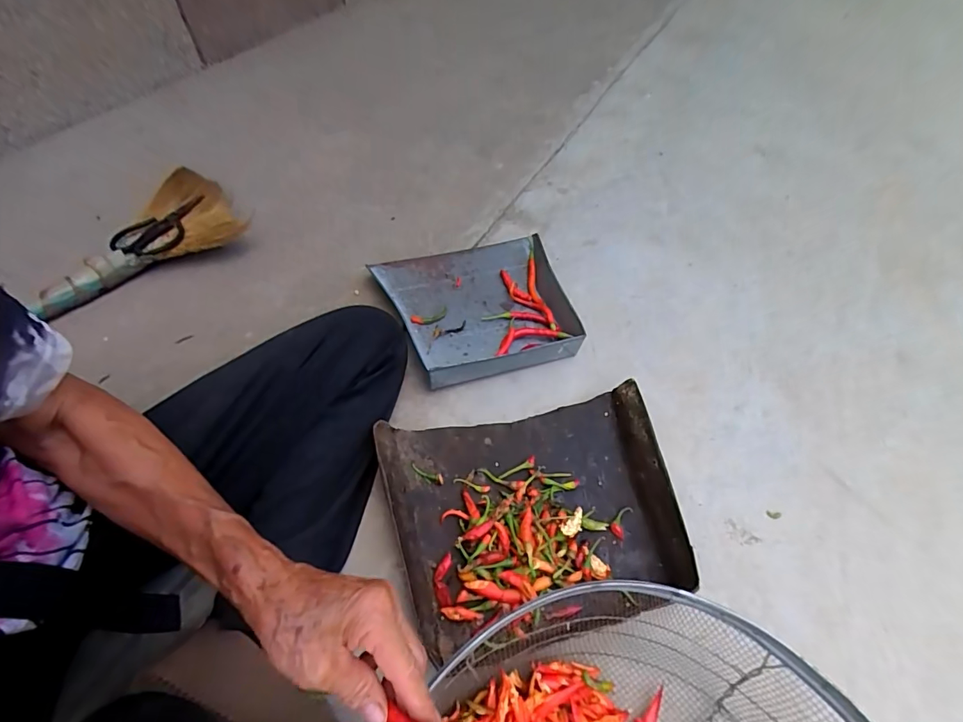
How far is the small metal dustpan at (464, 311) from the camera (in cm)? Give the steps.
Endpoints: (368, 265), (584, 338)
Actual size ≈ 37.7 cm
Apparent size = √((584 - 368)² + (338 - 265)²) = 228 px
Focal length ≈ 450 px
Distance = focal length · actual size / apparent size = 450 · 37.7 / 228 = 74.4 cm
